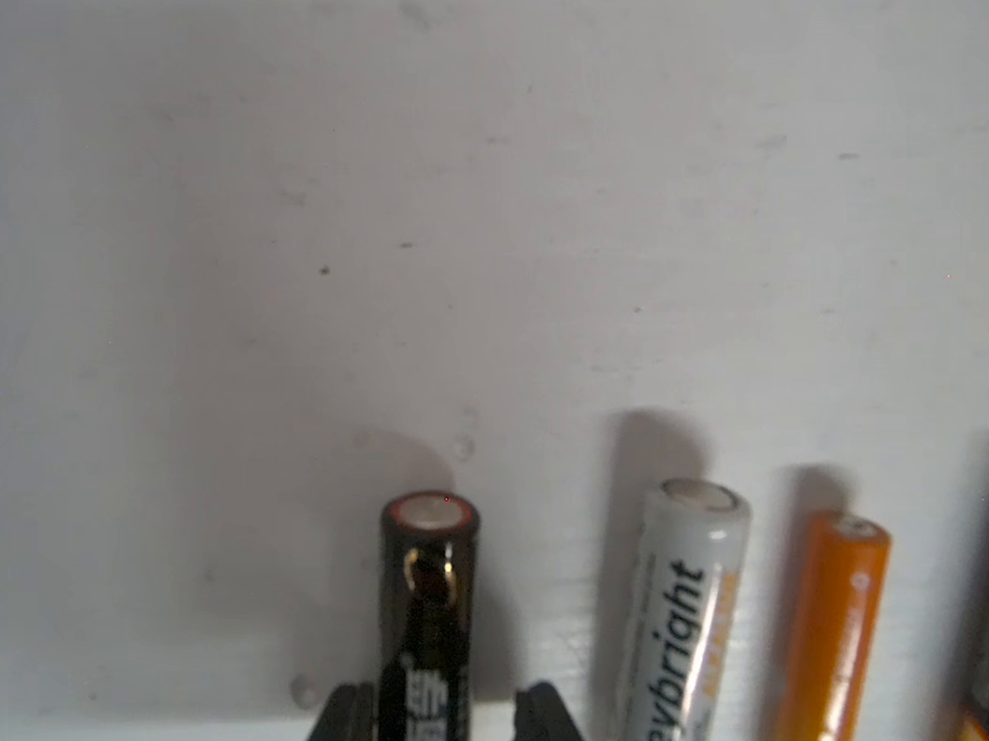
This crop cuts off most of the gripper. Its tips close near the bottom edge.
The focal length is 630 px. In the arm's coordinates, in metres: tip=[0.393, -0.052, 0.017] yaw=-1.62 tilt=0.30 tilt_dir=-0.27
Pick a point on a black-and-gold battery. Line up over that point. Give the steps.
Black-and-gold battery: pixel (427, 676)
Spot straight below the gripper: (450, 710)
Gap right in the image ≈ -0.004 m
Gap up in the image ≈ 0.012 m
Image right, in the arm's axes = (cos(yaw), sin(yaw)) = (cos(-1.62), sin(-1.62)) = (-0.049, -0.999)
Image up, in the arm's axes = (-sin(yaw), cos(yaw)) = (0.999, -0.049)
Move = gap right × image right + gap up × image up = -0.004 × (-0.049, -0.999) + 0.012 × (0.999, -0.049) = (0.012, 0.003) m
New position = tip + move = (0.393, -0.052) + (0.012, 0.003) = (0.405, -0.049) m
Length of the move = √(0.012² + 0.003²) = 0.012 m
Lined up to begin with (within 0.02 m)? 0.012 < 0.02, so yes
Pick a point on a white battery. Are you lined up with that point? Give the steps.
White battery: pixel (684, 656)
Spot straight below the gripper: (450, 710)
Gap right in the image ≈ 0.031 m
Gap up in the image ≈ 0.014 m
Image right, in the arm's axes = (cos(yaw), sin(yaw)) = (cos(-1.62), sin(-1.62)) = (-0.049, -0.999)
Image up, in the arm's axes = (-sin(yaw), cos(yaw)) = (0.999, -0.049)
Move = gap right × image right + gap up × image up = 0.031 × (-0.049, -0.999) + 0.014 × (0.999, -0.049) = (0.012, -0.032) m
New position = tip + move = (0.393, -0.052) + (0.012, -0.032) = (0.405, -0.084) m
Length of the move = √(0.012² + (-0.032)²) = 0.034 m
Lined up (within 0.02 m)? 0.034 ≥ 0.02, so no
